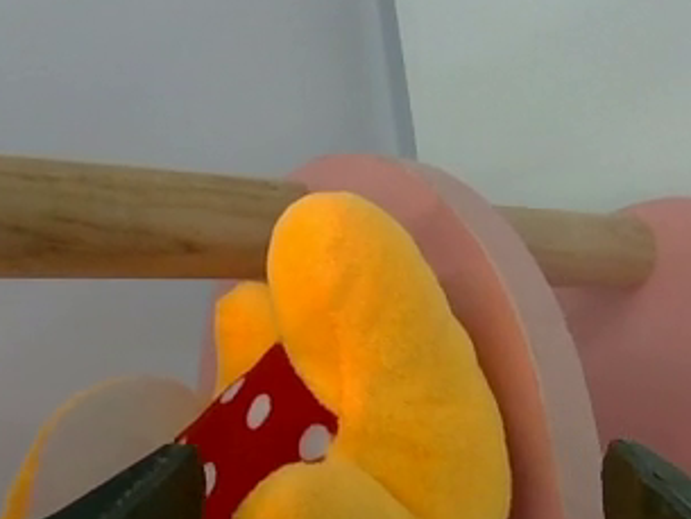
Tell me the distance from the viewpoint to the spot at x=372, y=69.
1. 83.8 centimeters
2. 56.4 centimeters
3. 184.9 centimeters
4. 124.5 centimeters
2. 56.4 centimeters

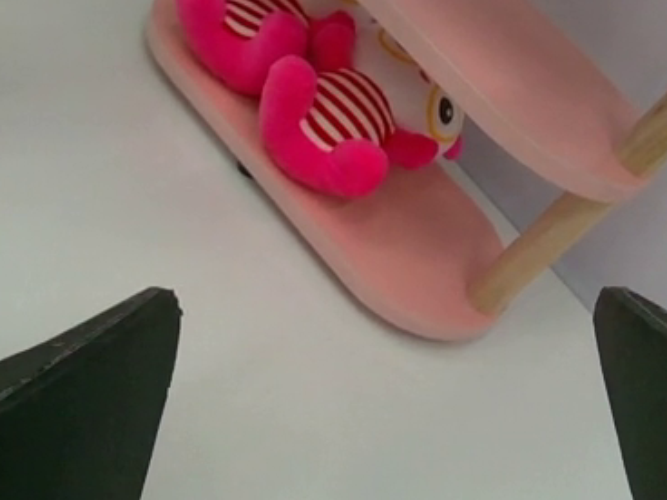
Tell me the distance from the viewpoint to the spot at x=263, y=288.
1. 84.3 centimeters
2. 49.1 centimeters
2. 49.1 centimeters

